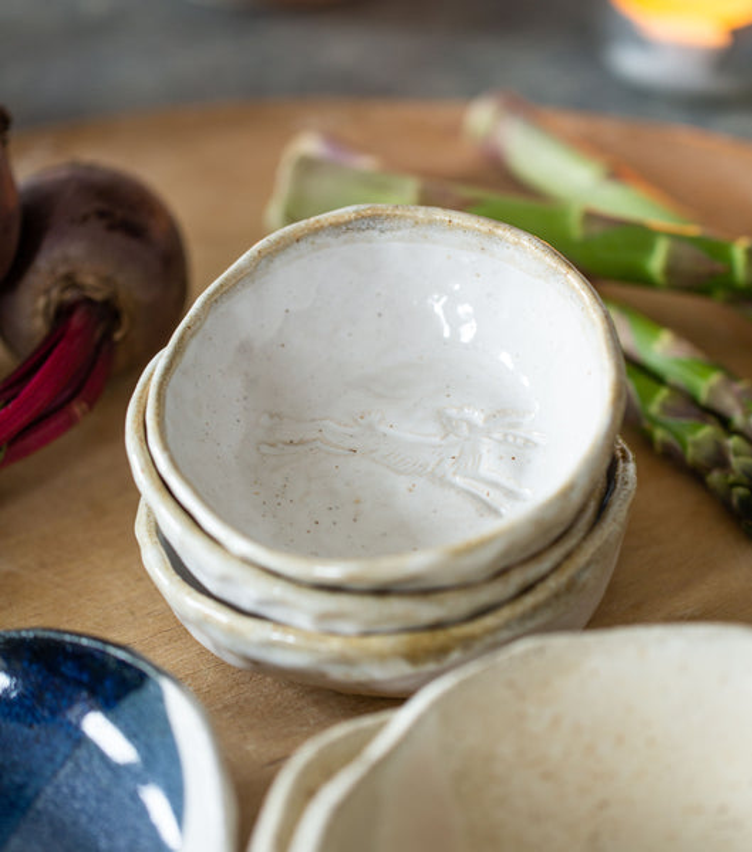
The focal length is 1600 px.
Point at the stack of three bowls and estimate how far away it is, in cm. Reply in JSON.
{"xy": [383, 449], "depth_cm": 27.4}
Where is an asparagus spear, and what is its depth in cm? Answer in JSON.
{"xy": [560, 161], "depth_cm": 37.9}
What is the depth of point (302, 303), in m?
0.280
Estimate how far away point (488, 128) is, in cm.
39.4
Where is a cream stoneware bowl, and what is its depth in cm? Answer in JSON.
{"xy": [393, 648], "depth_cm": 23.7}
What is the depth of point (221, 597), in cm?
24.5
